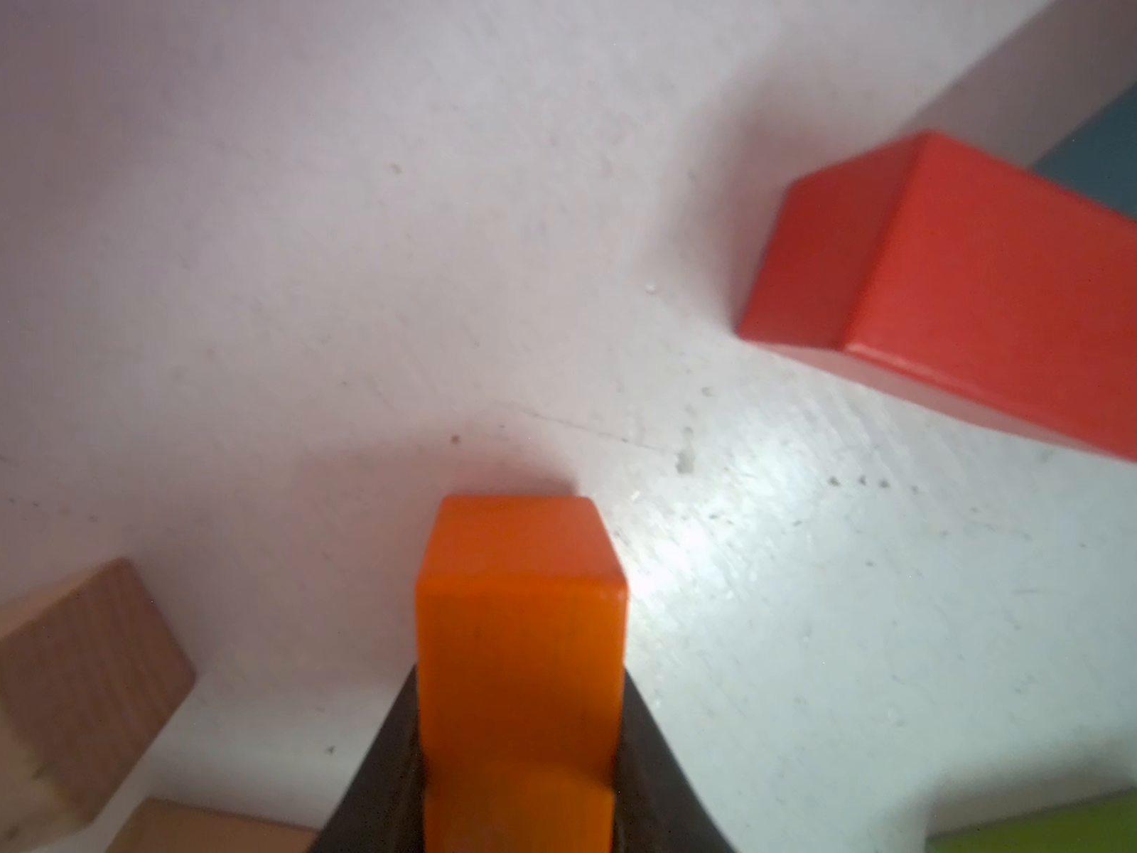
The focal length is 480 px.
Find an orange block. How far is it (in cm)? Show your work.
Position in the image: (519, 581)
Edge pixels: (418, 674), (624, 674)
Size in the image = 624 - 418 = 206 px
Physical size: about 3.1 cm
Depth = focal length * physical size / size in the image = 480 * 3.1 / 206 = 7.2 cm
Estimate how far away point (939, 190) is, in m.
0.061
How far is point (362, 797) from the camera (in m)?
0.063
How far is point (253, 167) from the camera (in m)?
0.079
